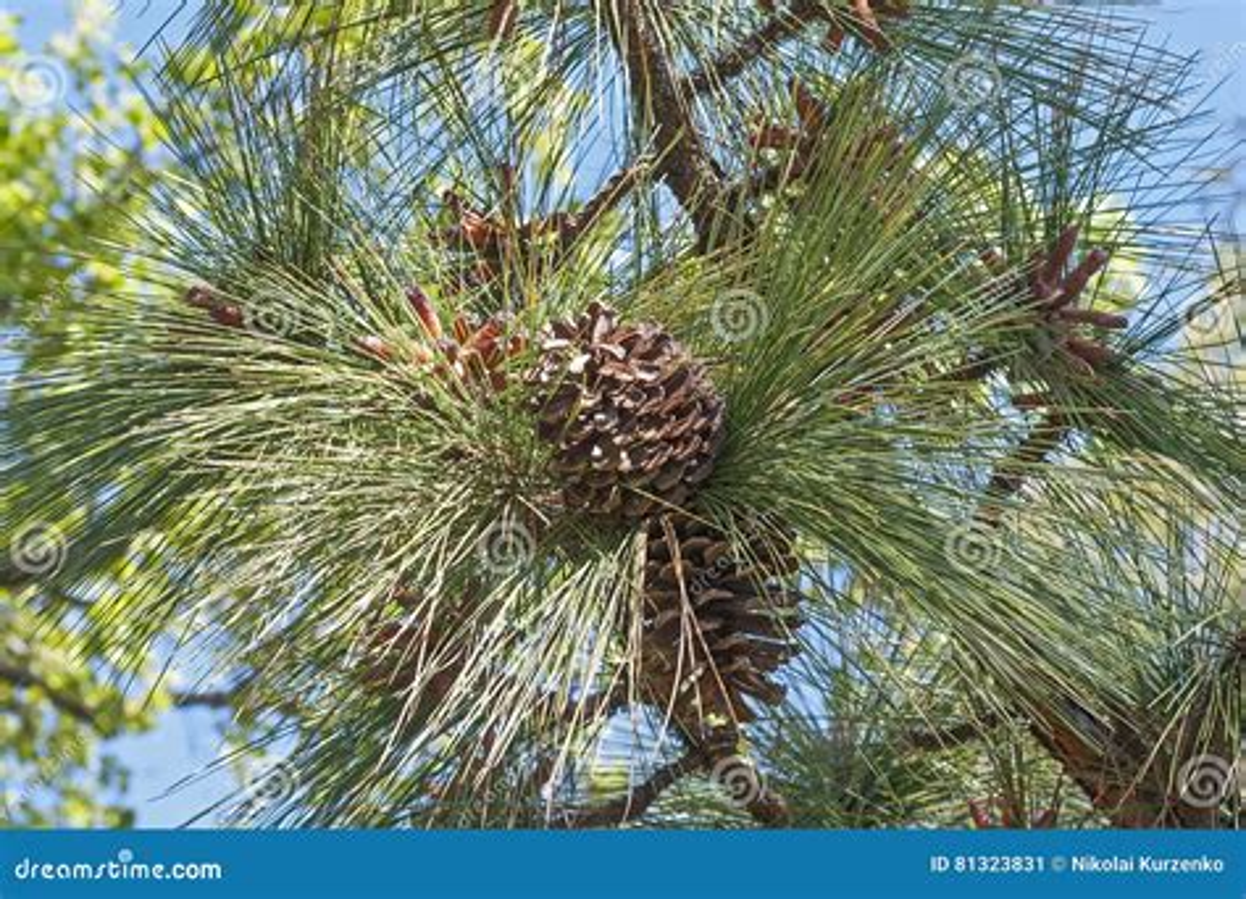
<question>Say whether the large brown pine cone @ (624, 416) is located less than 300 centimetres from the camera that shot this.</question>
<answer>yes</answer>
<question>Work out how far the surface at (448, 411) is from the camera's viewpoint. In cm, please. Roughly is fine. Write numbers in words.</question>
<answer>one hundred fifty-six centimetres</answer>
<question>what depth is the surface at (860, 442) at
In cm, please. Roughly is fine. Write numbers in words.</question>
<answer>one hundred fifty-five centimetres</answer>
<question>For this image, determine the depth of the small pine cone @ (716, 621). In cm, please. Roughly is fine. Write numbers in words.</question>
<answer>one hundred fifty-three centimetres</answer>
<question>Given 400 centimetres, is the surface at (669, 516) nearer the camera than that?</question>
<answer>yes</answer>
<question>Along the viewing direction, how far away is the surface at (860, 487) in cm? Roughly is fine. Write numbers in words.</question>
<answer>one hundred fifty-three centimetres</answer>
